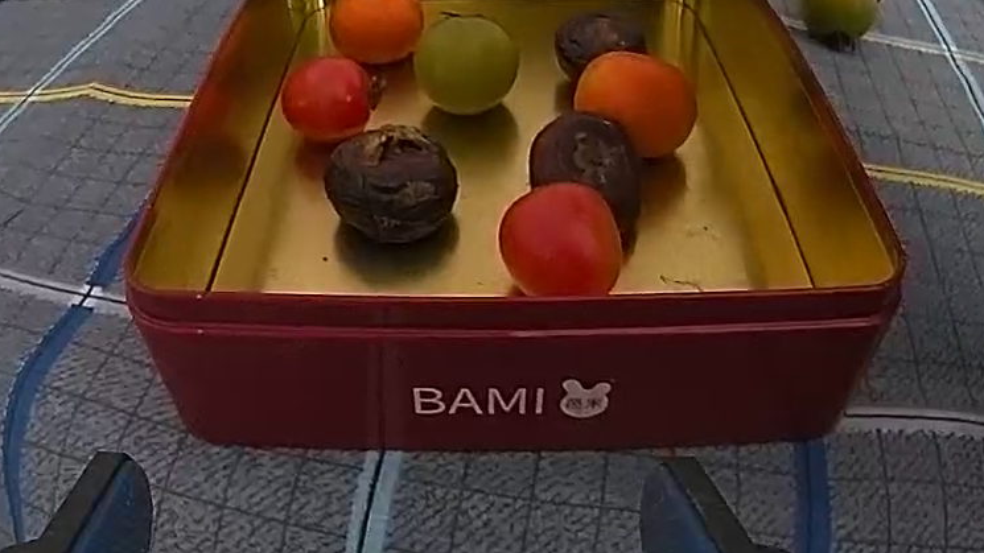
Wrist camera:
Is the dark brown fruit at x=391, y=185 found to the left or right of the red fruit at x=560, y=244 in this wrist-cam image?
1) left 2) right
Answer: 1) left
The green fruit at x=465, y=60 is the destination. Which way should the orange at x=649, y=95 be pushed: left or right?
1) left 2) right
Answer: 1) left
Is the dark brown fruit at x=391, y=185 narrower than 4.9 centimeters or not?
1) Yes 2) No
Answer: 1) Yes
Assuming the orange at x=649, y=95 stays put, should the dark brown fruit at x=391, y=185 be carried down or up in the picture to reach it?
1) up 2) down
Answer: 1) up
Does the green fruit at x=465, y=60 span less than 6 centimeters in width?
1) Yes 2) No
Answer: 1) Yes
